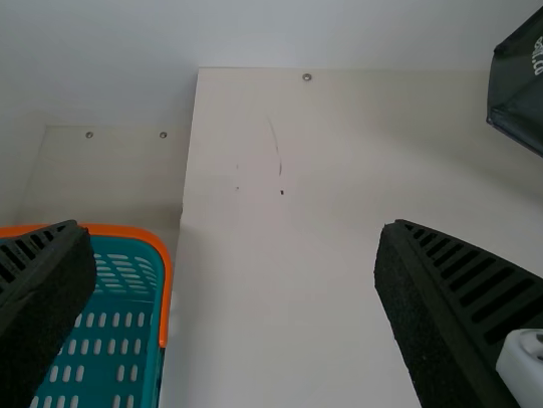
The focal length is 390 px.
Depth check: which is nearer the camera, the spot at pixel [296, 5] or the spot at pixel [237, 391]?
the spot at pixel [237, 391]
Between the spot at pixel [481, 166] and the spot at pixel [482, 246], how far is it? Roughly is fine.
~5 inches
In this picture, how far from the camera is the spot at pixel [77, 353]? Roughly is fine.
~21 inches
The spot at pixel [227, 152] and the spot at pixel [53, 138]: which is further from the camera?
the spot at pixel [53, 138]
